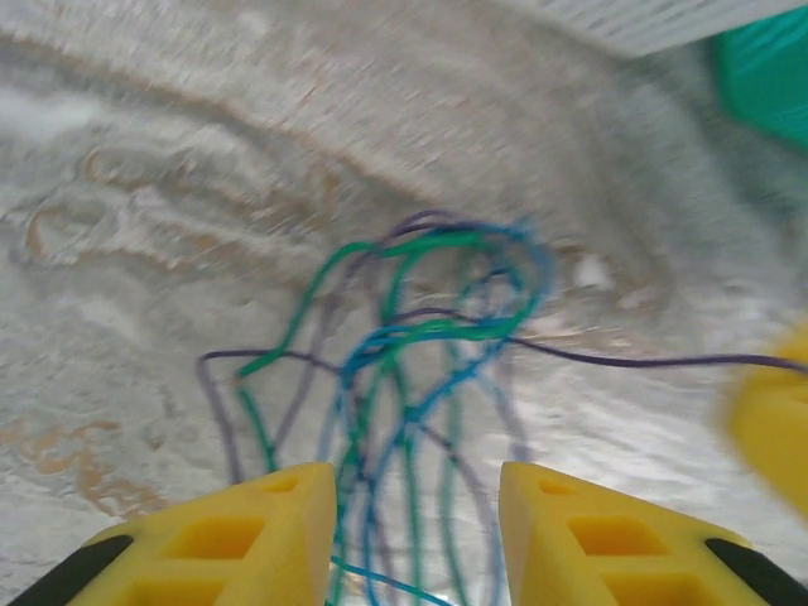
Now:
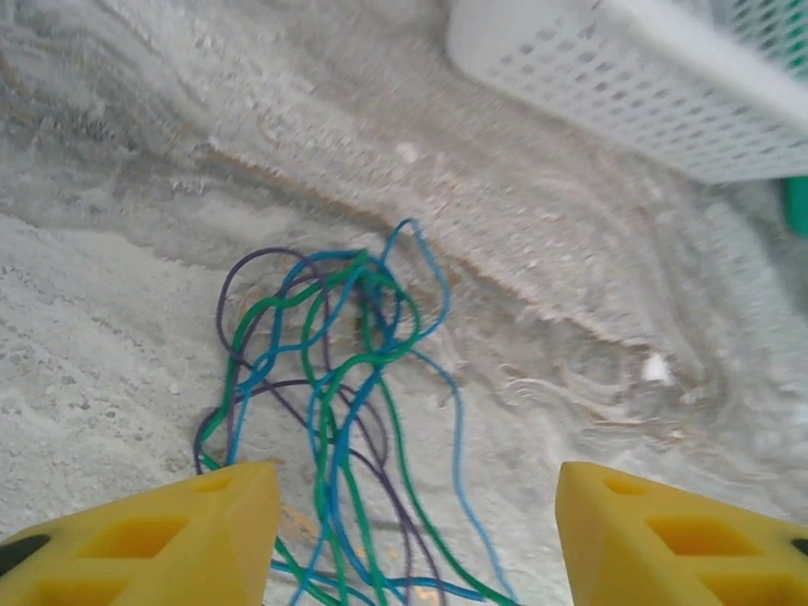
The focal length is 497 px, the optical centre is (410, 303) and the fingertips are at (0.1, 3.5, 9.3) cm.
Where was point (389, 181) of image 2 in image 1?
[232, 60]
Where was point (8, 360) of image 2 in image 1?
out of view
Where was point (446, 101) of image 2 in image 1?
out of view
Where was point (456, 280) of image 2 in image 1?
[335, 181]
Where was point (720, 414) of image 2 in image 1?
[664, 317]
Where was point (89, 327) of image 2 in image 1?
out of view
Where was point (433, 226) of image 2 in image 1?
[298, 116]
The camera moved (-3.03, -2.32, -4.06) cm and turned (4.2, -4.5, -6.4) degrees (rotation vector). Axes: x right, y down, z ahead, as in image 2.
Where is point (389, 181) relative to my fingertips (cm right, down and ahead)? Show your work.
Same point in image 1: (232, 60)
Lens distortion: small
Without the rotation = (232, 60) rotated by (-4.2, 4.5, 6.4) degrees = (304, 93)
Disparity in y = 93 − 181 = -88 px
Pixels from centre = 93 − 303 = -210 px
Depth = (focal length × move down − pixels from centre × move ahead) / disparity = (497 × (-2.32) − (-210) × (-4.06)) / (-88) = (-1153.04 − 852.6) / (-88) = -2005.64 / (-88) = 22.8 cm
Right of the camera = (x − centre x) × depth / focal length = (389 − 410) × 22.8 / 497 = -1.0 cm
Down from the camera = (y − centre y) × depth / focal length = (181 − 303) × 22.8 / 497 = -5.6 cm
Offset = (right, down, depth) − fingertips = (-1.0, -5.6, 22.8) − (0.1, 3.5, 9.3) = (-1.1, -9.1, 13.5) cm
Between the fingers? no
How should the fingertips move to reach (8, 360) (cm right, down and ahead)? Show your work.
Same point in image 1: out of view, so can't triangulate
Estimated depth ≈ 15.9 cm
Right of the camera ≈ -13.1 cm
Down from the camera ≈ 1.8 cm
Offset = (right, down, depth) − fingertips = (-13.1, 1.8, 15.9) − (0.1, 3.5, 9.3) = (-13.2, -1.7, 6.6) cm
Between the fingers? no
